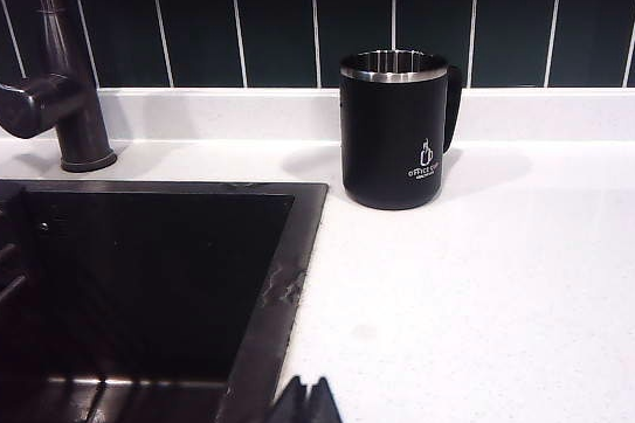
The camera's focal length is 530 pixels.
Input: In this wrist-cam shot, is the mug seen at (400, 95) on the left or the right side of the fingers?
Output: Right
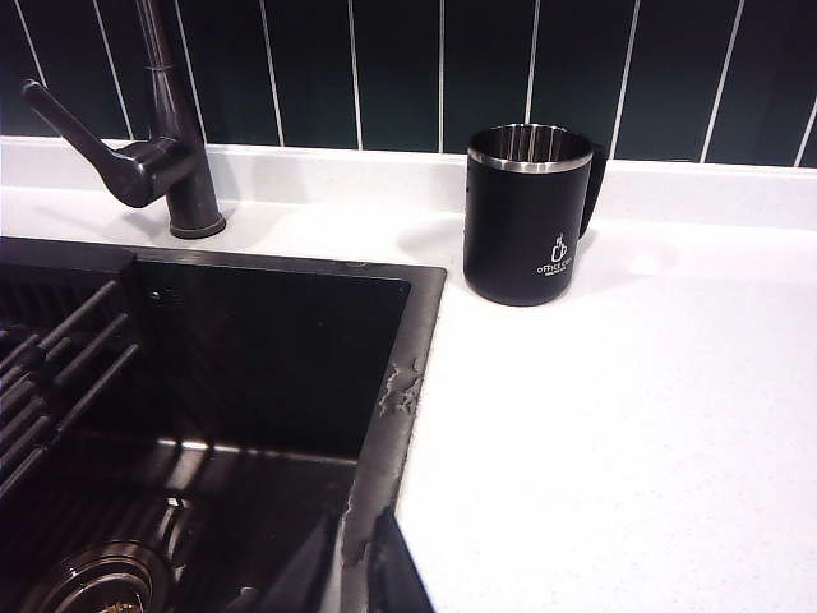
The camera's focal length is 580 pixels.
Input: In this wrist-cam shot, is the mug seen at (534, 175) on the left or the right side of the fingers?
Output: Right
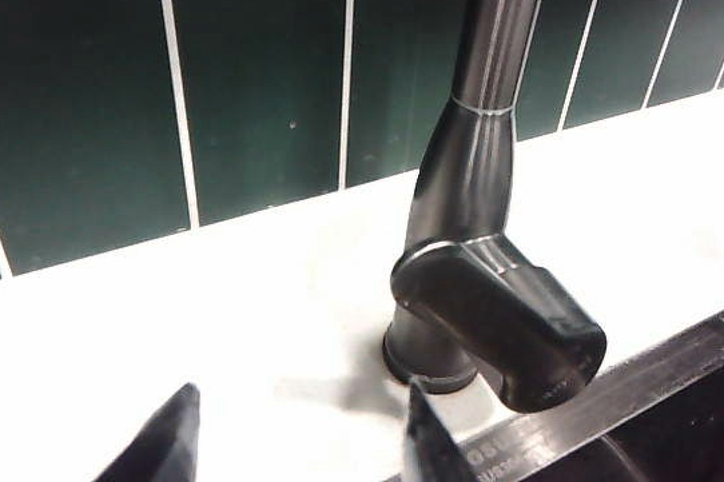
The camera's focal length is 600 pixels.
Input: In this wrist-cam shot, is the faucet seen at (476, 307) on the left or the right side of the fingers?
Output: Right
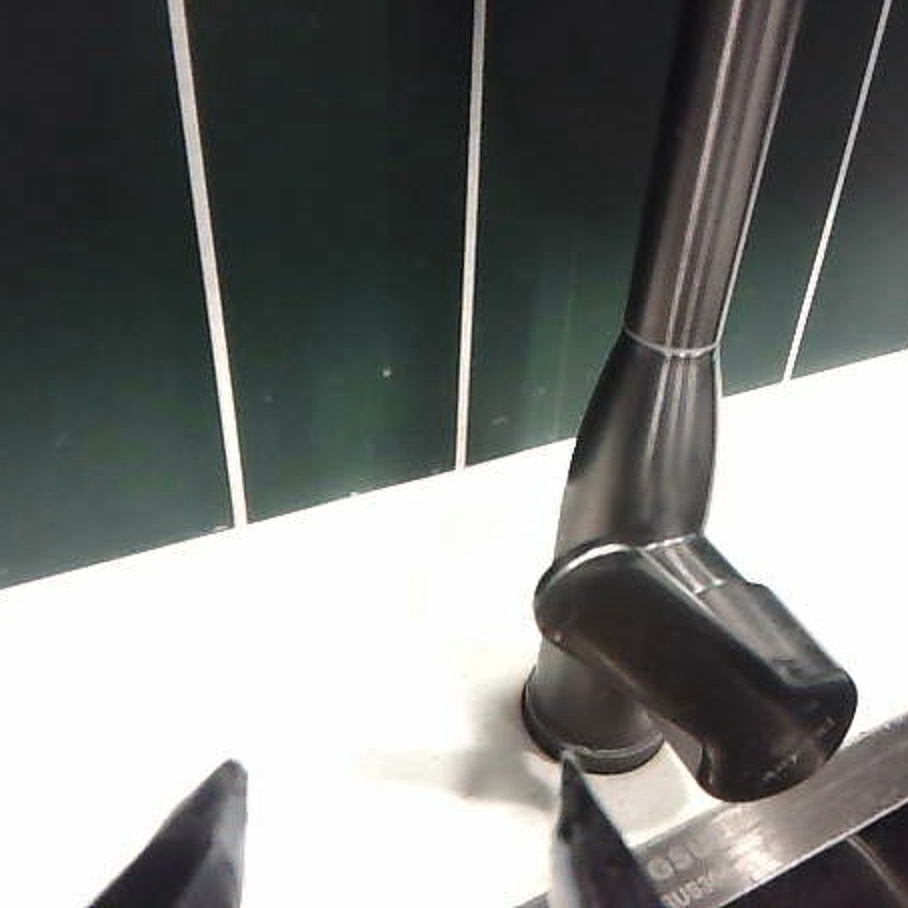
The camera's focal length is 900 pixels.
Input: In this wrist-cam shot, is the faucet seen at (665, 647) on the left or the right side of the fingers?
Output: Right
